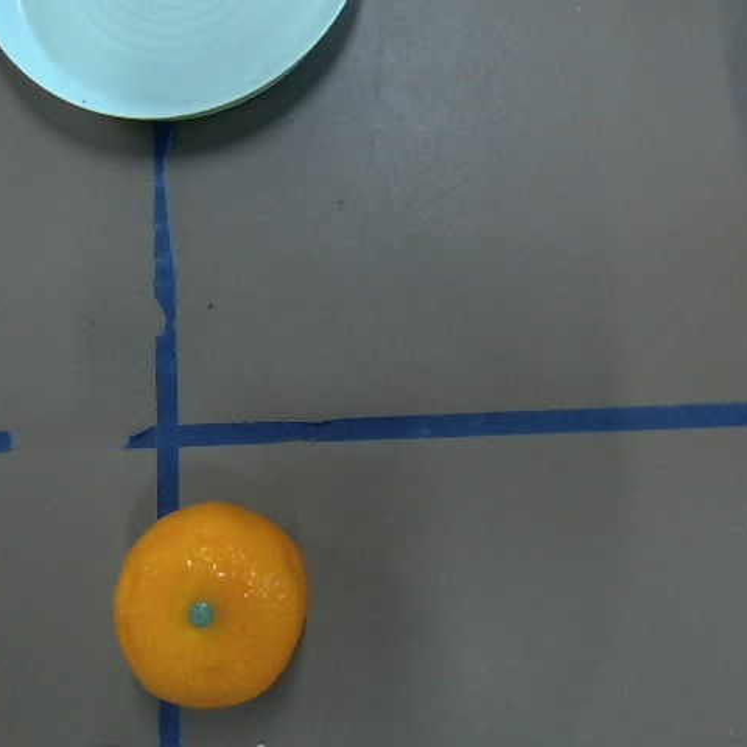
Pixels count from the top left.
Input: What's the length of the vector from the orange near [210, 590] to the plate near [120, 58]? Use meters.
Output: 0.243
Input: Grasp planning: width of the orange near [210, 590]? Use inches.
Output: 2.8
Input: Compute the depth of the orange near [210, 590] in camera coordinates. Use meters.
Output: 0.255
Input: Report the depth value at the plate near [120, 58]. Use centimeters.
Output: 33.5
